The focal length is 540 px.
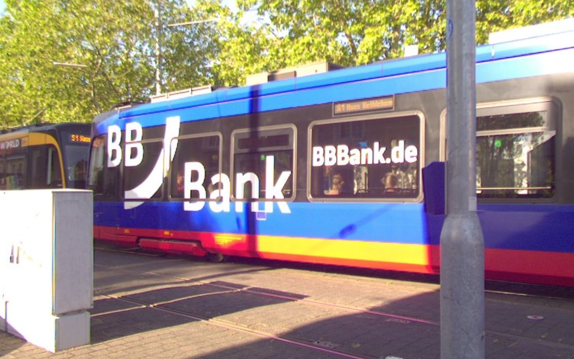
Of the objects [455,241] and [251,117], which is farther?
[251,117]

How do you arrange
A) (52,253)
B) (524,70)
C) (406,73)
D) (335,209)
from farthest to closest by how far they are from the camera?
(335,209) > (406,73) > (524,70) > (52,253)

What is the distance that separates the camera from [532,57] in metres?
6.53

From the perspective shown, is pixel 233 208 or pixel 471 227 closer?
pixel 471 227

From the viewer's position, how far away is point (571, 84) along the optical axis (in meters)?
6.16

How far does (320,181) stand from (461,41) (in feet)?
21.7

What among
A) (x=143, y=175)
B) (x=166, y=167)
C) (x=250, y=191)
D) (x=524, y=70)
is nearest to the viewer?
(x=524, y=70)

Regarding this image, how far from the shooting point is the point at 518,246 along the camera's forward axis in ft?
21.4

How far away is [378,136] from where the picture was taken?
1073cm

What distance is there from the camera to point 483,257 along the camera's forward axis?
6837 mm

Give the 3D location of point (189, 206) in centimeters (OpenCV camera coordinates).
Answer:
(-187, 51, 1049)

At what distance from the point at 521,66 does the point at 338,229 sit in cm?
344

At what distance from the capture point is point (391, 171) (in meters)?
10.3

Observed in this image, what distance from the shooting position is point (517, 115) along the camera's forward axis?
7.36 metres

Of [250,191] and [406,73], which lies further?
[250,191]

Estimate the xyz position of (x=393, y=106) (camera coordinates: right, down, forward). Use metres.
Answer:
(1.54, -1.02, 7.67)

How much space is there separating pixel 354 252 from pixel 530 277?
256 centimetres

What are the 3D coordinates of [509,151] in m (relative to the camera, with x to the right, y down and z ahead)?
(3.51, -0.43, 8.31)

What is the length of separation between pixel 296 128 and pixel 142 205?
4.36m

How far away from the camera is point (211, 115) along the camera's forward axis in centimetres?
1026

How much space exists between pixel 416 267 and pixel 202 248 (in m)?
4.36

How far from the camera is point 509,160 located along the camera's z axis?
829cm

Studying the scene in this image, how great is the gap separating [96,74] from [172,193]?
20926 mm
